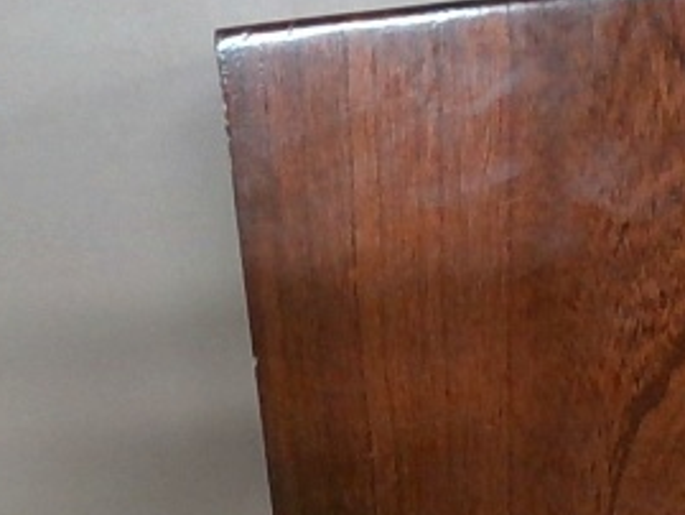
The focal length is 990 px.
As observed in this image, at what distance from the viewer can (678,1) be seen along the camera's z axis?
0.331 metres

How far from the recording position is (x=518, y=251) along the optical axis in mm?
341

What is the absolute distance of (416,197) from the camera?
33.5cm

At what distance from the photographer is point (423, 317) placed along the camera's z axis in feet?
1.122

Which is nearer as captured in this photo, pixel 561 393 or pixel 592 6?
pixel 592 6

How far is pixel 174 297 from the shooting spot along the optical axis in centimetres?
54.4

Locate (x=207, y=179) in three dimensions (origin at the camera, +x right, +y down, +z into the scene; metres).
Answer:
(-0.074, -0.042, 0.535)

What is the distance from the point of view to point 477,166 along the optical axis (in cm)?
33.5

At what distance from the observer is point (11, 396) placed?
0.546 meters

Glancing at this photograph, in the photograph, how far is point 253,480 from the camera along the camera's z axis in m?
0.565

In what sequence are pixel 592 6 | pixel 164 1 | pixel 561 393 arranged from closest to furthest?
pixel 592 6, pixel 561 393, pixel 164 1

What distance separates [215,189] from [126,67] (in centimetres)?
8.1

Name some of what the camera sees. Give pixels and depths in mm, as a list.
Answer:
- box (632,409): 354 mm

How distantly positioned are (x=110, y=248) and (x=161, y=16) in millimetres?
128

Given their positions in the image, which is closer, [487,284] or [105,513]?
[487,284]

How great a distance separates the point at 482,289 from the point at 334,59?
3.63 inches

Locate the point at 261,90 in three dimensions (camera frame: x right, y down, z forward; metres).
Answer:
(-0.027, -0.055, 0.325)

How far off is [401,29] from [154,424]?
0.312 meters
